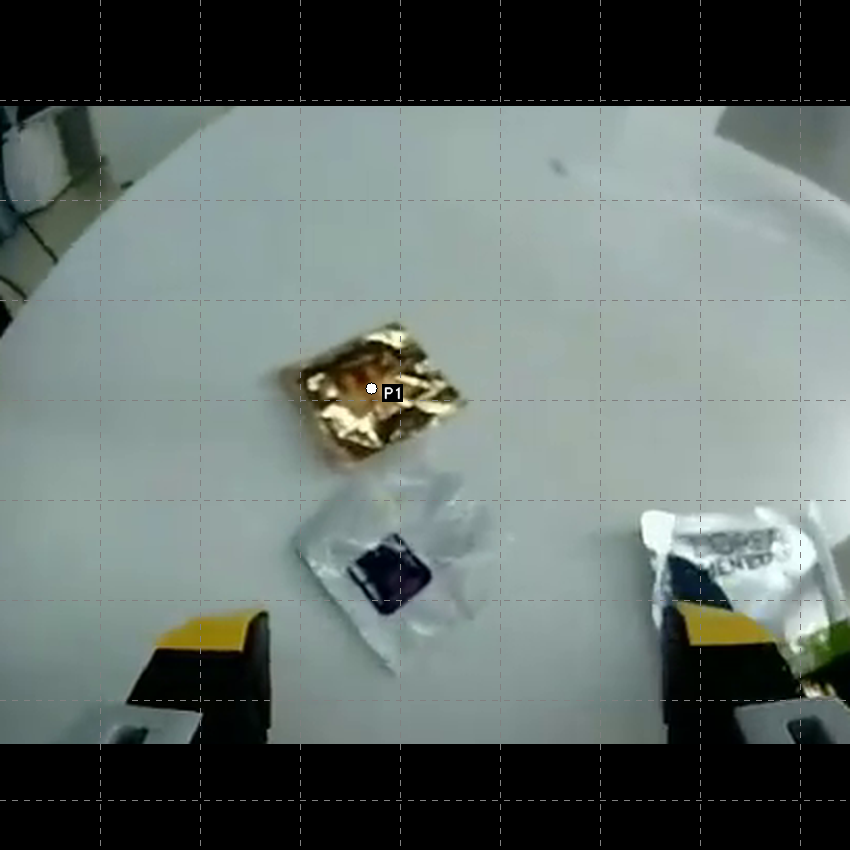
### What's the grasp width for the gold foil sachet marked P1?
2.3 inches

